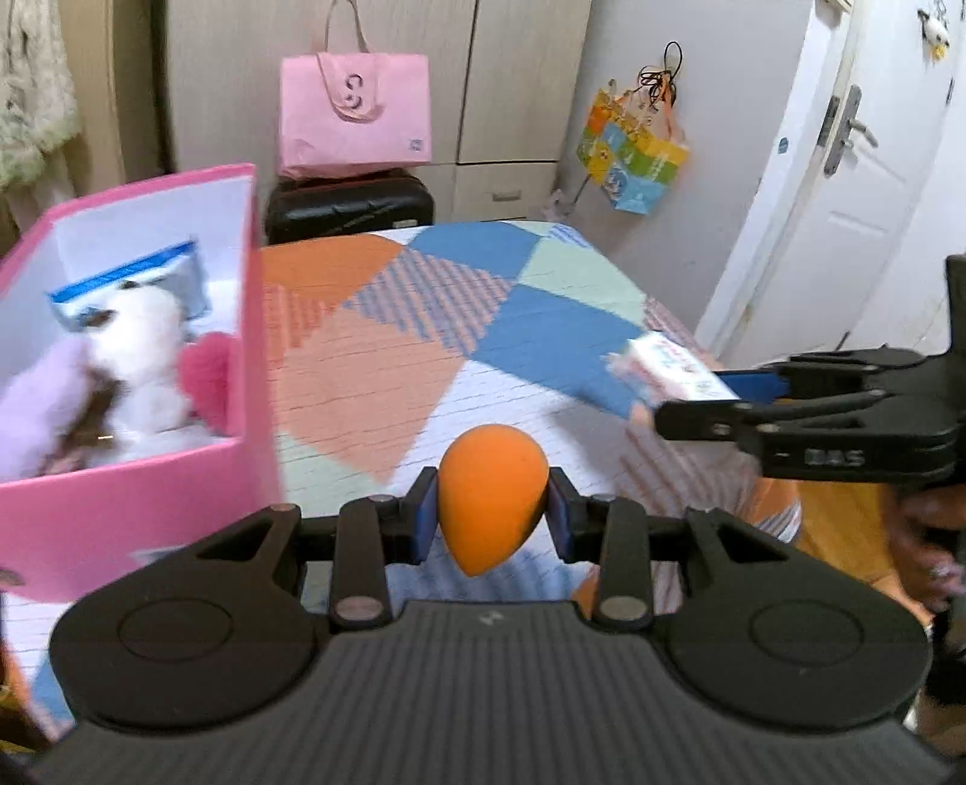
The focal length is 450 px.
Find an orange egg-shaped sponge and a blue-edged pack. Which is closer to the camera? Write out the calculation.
Orange egg-shaped sponge: at (494, 473), depth ≈ 12.9 cm
Blue-edged pack: at (172, 268), depth ≈ 25.3 cm
Depths: 12.9 < 25.3
Answer: orange egg-shaped sponge
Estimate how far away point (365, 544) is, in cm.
8.0
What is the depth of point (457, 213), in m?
1.232
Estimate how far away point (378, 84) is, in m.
0.783
